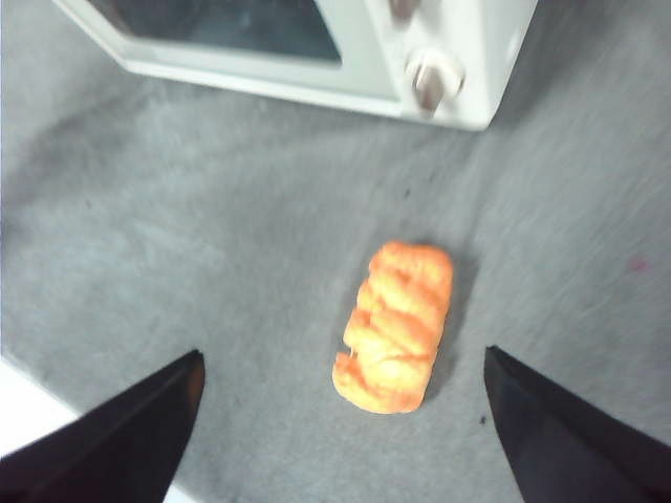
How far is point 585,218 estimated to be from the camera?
1.009 ft

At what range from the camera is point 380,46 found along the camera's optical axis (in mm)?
291

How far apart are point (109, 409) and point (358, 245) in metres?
0.269

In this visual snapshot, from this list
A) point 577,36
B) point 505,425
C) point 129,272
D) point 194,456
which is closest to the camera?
point 505,425

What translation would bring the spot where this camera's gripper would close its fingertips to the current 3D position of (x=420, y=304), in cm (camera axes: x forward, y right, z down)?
(16.1, 4.5, 0.3)

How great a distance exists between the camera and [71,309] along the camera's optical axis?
41.4cm

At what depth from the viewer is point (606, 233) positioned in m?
0.300

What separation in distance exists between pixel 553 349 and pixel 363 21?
225 mm

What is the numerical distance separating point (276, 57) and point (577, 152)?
22.7cm

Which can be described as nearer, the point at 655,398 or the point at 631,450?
the point at 631,450

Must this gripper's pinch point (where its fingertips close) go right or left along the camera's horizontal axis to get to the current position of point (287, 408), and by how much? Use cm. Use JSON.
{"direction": "left", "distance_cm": 3.9}

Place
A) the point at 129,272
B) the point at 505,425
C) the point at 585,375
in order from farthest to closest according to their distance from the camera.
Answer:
the point at 129,272 → the point at 585,375 → the point at 505,425

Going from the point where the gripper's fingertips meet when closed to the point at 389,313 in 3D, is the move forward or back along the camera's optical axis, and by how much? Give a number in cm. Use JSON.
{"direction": "forward", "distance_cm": 16.1}

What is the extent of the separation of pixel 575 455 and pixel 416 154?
0.992 ft

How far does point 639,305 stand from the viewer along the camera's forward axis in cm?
28.1

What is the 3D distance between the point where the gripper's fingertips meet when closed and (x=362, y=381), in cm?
15.6

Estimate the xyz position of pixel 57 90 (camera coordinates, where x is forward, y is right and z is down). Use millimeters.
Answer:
(533, -322, -179)

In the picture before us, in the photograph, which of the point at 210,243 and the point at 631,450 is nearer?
the point at 631,450

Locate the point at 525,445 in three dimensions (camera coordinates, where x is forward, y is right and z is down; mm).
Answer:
(100, 38, 41)

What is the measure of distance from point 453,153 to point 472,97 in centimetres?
6.2

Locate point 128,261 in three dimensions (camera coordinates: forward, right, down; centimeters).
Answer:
(41.3, -18.8, 1.0)

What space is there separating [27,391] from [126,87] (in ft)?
1.011

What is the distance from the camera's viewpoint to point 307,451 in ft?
1.016

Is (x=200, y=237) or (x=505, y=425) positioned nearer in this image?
(x=505, y=425)

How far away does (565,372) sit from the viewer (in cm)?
28.0

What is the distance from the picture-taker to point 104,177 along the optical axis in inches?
18.05

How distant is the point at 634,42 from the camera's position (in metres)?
0.340
